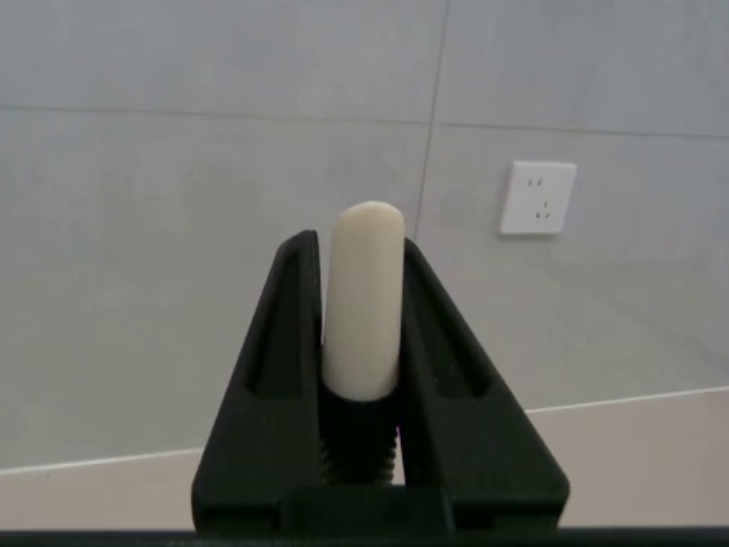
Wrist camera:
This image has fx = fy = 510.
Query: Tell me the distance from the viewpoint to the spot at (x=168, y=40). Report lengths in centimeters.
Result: I'd say 39.5 cm.
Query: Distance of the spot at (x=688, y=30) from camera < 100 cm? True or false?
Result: True.
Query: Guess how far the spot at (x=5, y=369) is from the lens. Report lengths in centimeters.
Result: About 45.5 cm from the camera.
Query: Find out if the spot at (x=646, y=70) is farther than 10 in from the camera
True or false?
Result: True.
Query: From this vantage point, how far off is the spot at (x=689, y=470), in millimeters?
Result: Looks like 660 mm.
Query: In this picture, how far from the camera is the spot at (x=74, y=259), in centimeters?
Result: It's roughly 43.7 cm from the lens.
